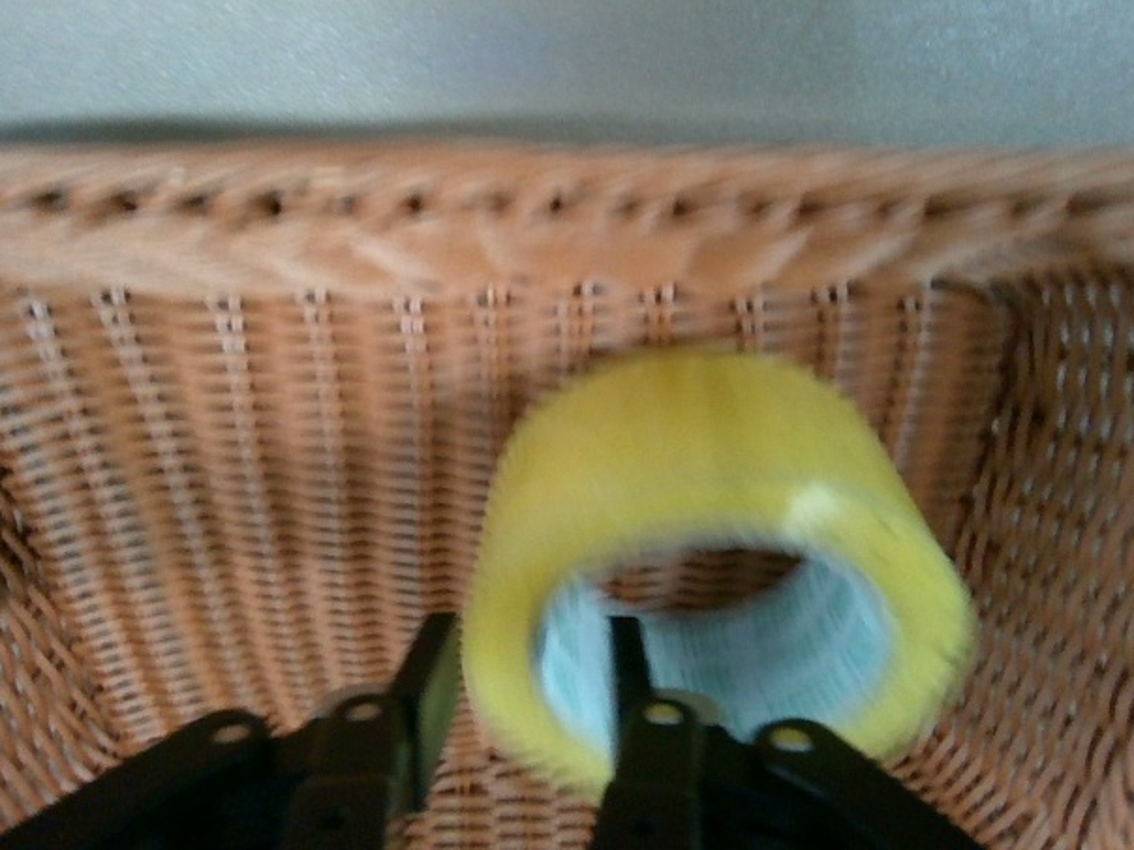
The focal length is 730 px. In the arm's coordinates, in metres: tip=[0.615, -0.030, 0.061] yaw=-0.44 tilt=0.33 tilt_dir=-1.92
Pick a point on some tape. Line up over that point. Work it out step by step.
Tape: pixel (673, 451)
Where the gripper would land: (531, 682)
Error right in the image ≈ 0.032 m
Error up in the image ≈ 0.052 m
Image right, in the arm's axes = (cos(yaw), sin(yaw)) = (cos(-0.44), sin(-0.44)) = (0.905, -0.426)
Image up, in the arm's axes = (-sin(yaw), cos(yaw)) = (0.426, 0.905)
Move = error right × image right + error up × image up = 0.032 × (0.905, -0.426) + 0.052 × (0.426, 0.905) = (0.051, 0.033) m
Target = tip + move = (0.615, -0.030) + (0.051, 0.033) = (0.666, 0.003) m
Distance to move = √(0.051² + 0.033²) = 0.061 m
Lined up before the move (within 0.02 m)? 0.061 ≥ 0.02, so no
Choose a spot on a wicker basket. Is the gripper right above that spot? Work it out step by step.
Wicker basket: pixel (260, 363)
Where the gripper would land: (531, 682)
Error right in the image ≈ -0.068 m
Error up in the image ≈ 0.060 m
Image right, in the arm's axes = (cos(yaw), sin(yaw)) = (cos(-0.44), sin(-0.44)) = (0.905, -0.426)
Image up, in the arm's axes = (-sin(yaw), cos(yaw)) = (0.426, 0.905)
Move = error right × image right + error up × image up = -0.068 × (0.905, -0.426) + 0.060 × (0.426, 0.905) = (-0.036, 0.083) m
Target = tip + move = (0.615, -0.030) + (-0.036, 0.083) = (0.579, 0.053) m
Distance to move = √((-0.036)² + 0.083²) = 0.090 m
Lined up (within 0.02 m)? 0.090 ≥ 0.02, so no
